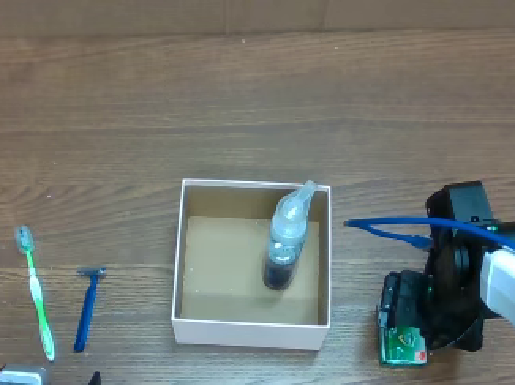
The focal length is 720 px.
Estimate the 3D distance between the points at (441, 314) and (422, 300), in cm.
3.2
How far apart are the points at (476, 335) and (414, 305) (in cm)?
7.6
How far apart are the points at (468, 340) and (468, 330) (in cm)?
1.1
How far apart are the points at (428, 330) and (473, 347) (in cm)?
6.2
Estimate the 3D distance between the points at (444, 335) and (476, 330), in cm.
3.6
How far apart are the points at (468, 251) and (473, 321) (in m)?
0.184
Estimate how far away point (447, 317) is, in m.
0.773
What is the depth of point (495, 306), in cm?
62.7
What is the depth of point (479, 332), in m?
0.813
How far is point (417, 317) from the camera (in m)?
0.811
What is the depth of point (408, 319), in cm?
80.9
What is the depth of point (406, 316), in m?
0.810
